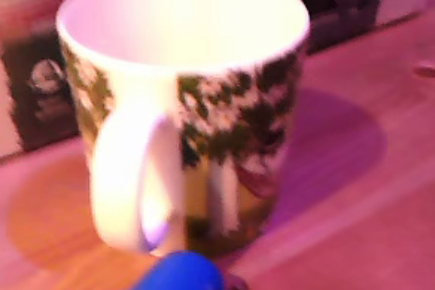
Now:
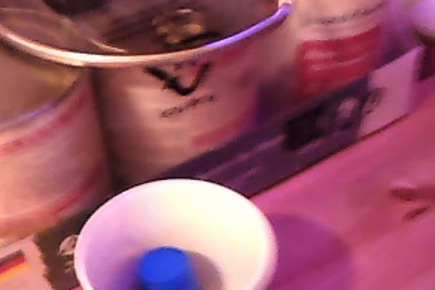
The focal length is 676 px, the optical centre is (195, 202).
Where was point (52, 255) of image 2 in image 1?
[21, 83]
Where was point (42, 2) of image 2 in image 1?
out of view
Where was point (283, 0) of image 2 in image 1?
out of view
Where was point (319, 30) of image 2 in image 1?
out of view
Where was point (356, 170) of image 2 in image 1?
[374, 53]
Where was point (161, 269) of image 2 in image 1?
hidden
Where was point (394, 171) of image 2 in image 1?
[416, 55]
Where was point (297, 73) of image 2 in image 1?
out of view
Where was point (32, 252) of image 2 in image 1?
out of view
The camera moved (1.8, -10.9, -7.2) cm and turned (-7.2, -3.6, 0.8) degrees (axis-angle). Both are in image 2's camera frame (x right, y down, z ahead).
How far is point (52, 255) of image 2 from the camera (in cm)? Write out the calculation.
Same point in image 1: (21, 83)
Lens distortion: small
Corrected for the turn = (21, 83) rotated by (7.2, 3.6, -0.8) degrees = (59, -2)
Parallax in y = -2 − 255 = -257 px
Pixels from centre = -2 − 202 = -204 px
Depth = (focal length × move down − pixels from centre × move ahead) ÷ parallax = (676 × (-10.9) − (-204) × (-7.2)) ÷ (-257) = (-7368.4 − 1468.8) ÷ (-257) = -8837.2 ÷ (-257) = 34.4 cm
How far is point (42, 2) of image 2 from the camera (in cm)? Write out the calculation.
Same point in image 1: out of view, so can't triangulate
Estimated depth ≈ 34.8 cm
